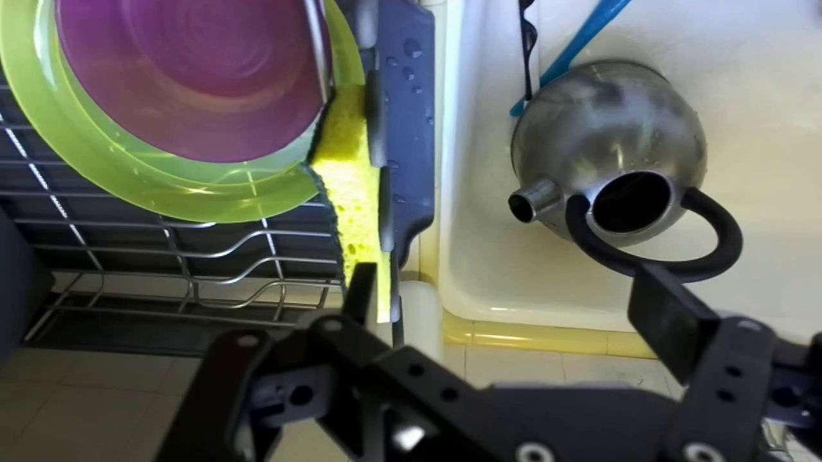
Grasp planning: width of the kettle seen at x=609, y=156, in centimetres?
Best guess: 22.9 centimetres.

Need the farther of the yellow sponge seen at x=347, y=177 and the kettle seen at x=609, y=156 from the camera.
The kettle, by depth.

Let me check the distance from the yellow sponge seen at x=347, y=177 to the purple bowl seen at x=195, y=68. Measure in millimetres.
About 140 millimetres, straight-line.

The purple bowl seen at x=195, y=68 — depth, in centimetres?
27.5 centimetres or so.

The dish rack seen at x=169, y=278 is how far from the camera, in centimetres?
It's roughly 43.4 centimetres from the lens.

